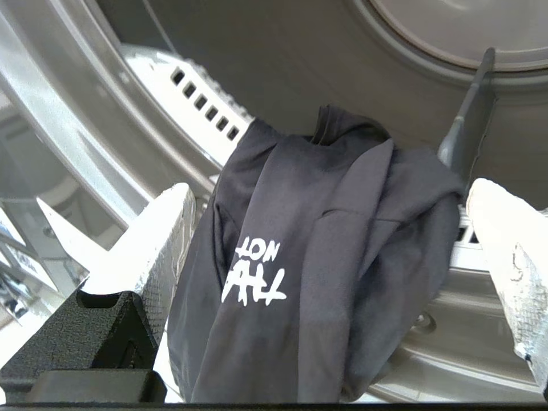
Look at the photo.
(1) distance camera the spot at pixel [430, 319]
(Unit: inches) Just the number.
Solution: 8.5
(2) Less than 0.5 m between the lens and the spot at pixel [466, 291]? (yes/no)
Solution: yes
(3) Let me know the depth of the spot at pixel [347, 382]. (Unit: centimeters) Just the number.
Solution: 20.2
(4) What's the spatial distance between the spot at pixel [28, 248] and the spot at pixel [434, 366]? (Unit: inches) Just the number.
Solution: 24.9
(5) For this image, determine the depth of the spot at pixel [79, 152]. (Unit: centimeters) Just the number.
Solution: 28.5
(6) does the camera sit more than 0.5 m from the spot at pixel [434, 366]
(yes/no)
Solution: no
